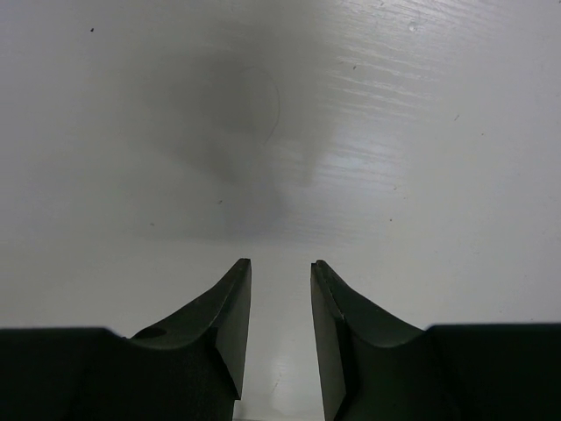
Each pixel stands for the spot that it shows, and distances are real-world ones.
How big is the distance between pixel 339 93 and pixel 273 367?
8.76 inches

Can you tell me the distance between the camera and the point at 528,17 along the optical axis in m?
0.13

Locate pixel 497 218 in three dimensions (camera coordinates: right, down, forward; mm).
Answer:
(114, 2, 185)

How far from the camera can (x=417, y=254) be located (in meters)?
0.20

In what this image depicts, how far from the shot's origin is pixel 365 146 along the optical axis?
0.519 ft

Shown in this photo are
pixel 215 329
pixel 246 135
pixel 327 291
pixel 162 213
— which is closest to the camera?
pixel 215 329

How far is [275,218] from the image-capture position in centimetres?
18.4

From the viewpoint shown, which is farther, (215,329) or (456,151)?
(456,151)

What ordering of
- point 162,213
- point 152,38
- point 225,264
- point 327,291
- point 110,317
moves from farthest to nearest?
point 110,317
point 225,264
point 162,213
point 152,38
point 327,291

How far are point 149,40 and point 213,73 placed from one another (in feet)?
0.09

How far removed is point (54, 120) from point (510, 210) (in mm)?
227

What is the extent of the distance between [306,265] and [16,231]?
0.16m

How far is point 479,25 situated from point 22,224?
0.23 metres

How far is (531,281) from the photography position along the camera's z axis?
0.22 meters

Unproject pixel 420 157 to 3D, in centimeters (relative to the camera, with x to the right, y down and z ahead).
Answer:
(6.3, -2.7, 16.2)

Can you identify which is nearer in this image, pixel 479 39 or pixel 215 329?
pixel 215 329

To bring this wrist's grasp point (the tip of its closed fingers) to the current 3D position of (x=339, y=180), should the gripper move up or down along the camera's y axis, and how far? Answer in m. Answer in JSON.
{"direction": "up", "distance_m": 0.038}

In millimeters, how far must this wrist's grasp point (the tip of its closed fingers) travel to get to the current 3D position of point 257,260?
56

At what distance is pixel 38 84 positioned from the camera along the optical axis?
140 mm

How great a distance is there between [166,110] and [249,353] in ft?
0.63

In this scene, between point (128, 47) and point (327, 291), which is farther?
point (128, 47)

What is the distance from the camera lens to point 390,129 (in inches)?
6.04

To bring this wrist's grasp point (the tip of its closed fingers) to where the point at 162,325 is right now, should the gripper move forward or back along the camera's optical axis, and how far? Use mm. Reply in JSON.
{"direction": "back", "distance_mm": 70}

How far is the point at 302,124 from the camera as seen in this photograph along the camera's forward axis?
0.497 feet

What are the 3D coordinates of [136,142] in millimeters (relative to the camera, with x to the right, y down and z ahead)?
(-68, -33, 156)

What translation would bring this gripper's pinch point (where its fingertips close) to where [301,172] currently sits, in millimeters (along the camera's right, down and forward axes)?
(10, -42, 18)

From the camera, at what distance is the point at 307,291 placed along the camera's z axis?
22.0cm
